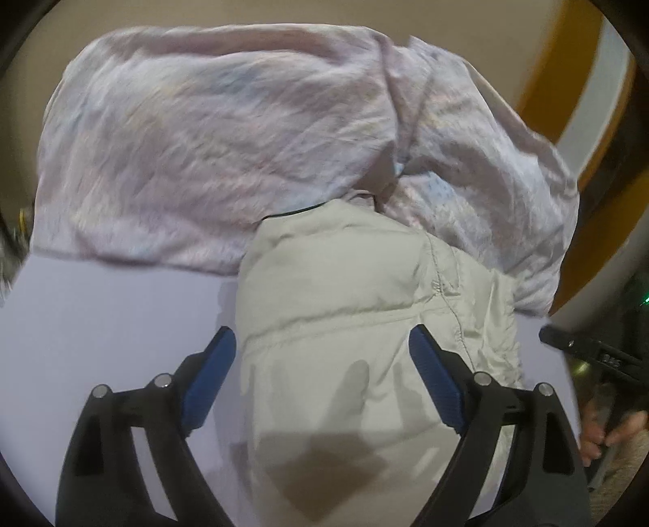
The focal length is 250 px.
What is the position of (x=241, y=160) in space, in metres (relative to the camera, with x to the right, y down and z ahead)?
(-0.087, -0.109, 0.237)

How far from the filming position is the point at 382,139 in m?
0.263

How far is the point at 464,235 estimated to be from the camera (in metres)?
0.329

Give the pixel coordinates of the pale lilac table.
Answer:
(102, 316)

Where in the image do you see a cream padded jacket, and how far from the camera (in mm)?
(345,308), 169 mm

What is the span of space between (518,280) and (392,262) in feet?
1.285

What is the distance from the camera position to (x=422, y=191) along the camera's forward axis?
12.27 inches

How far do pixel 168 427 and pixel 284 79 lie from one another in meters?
0.291

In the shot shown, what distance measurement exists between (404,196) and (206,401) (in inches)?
12.76

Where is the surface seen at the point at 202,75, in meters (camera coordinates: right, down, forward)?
(-0.126, -0.197, 0.181)

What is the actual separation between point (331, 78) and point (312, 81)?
0.071 feet

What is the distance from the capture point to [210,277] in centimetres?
28.8

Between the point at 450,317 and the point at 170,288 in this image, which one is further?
the point at 170,288

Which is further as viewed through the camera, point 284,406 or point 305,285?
point 305,285

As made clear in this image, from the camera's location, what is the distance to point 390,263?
0.639 feet

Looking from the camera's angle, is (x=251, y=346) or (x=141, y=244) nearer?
(x=251, y=346)

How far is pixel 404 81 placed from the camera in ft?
0.796

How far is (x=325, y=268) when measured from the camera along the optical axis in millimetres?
186

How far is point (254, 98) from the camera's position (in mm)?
212

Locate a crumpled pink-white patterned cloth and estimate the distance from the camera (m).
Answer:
(211, 134), 0.214 m
